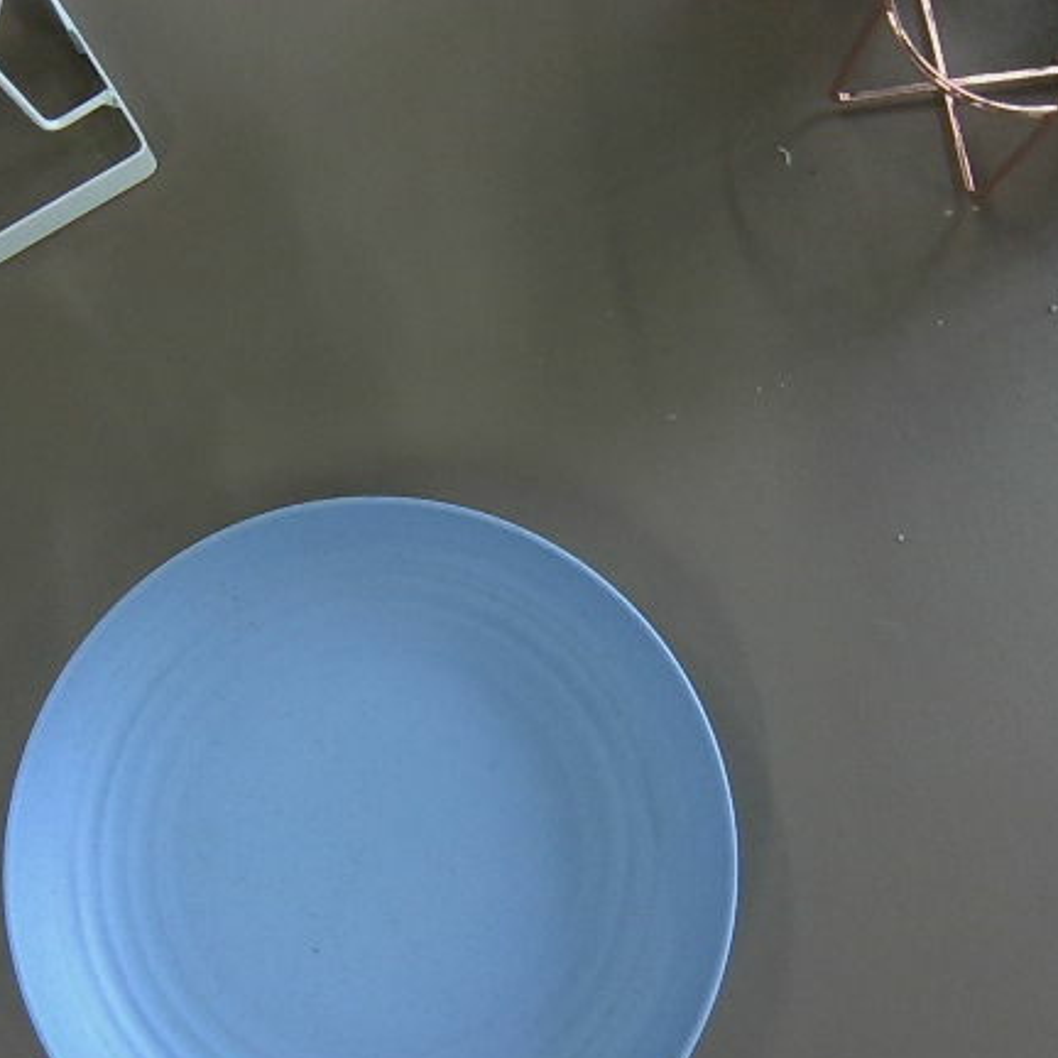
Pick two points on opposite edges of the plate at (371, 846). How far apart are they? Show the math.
Real span ≈ 22.6 cm
Edges: (6, 833), (733, 833)
Span in pixels = 733 - 6 = 727 px
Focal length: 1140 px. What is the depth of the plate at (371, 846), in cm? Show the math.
Distance from the camera = focal length · real span / span in pixels = 1140 · 22.6 / 727 = 35.4 cm
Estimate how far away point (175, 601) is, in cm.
36.9
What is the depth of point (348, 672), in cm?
38.2
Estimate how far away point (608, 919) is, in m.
0.367
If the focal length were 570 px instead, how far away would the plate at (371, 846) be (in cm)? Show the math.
Distance from the camera = focal length · real span / span in pixels = 570 · 22.6 / 727 = 17.7 cm
